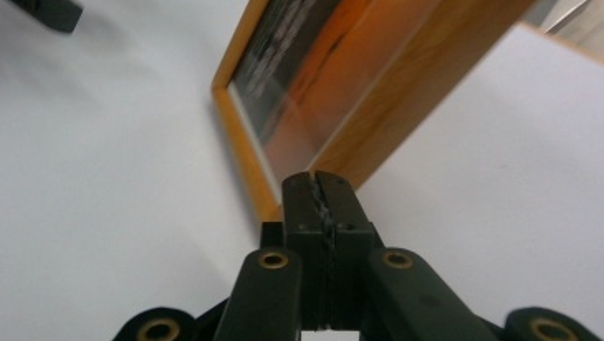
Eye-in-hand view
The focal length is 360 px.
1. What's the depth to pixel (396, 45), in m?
0.128
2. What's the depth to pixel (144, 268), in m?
0.162
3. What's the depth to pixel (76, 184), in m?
0.186
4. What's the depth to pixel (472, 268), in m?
0.185
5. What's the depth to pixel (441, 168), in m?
0.227
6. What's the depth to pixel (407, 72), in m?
0.122
